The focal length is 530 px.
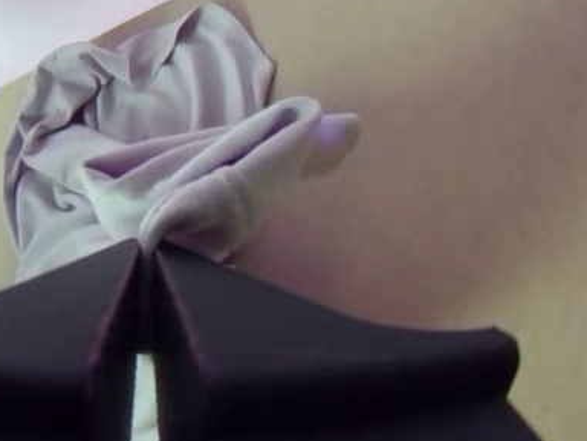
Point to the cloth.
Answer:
(150, 135)

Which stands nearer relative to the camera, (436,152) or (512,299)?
(512,299)

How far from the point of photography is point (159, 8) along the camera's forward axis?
0.47m

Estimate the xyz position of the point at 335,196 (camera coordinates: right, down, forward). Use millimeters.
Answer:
(27, -15, 339)

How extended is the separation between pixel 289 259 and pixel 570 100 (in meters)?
0.20

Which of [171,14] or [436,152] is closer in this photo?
[436,152]

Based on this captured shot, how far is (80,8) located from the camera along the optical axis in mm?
483

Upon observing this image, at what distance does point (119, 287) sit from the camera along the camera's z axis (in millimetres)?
72

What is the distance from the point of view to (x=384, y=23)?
14.03 inches

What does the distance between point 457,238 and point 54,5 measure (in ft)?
1.47

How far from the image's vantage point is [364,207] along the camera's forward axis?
0.33m

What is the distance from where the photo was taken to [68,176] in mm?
407

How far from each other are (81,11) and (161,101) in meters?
0.17

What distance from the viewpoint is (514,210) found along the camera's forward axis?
28.7cm

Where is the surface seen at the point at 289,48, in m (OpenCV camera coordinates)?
(0.000, -0.130, 0.388)

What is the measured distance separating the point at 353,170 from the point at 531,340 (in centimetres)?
15.6

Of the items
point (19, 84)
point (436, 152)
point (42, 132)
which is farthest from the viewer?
point (19, 84)

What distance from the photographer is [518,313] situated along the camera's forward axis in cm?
27.1
